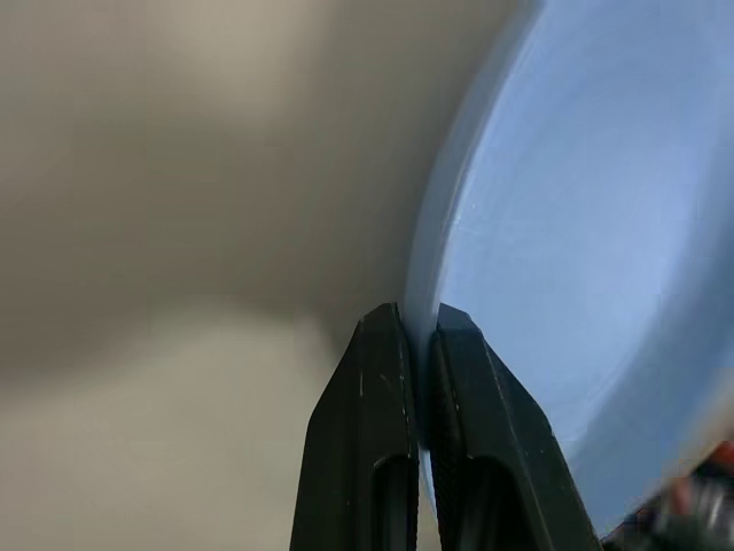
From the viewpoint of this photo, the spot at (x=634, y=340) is 7 inches away.
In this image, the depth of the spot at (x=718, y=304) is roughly 7 inches.
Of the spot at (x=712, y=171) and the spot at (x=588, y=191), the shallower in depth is the spot at (x=588, y=191).
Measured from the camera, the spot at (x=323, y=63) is 3 inches away.
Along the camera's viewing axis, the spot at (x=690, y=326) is 7 inches out.
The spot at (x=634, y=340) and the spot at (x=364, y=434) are 6 inches apart.
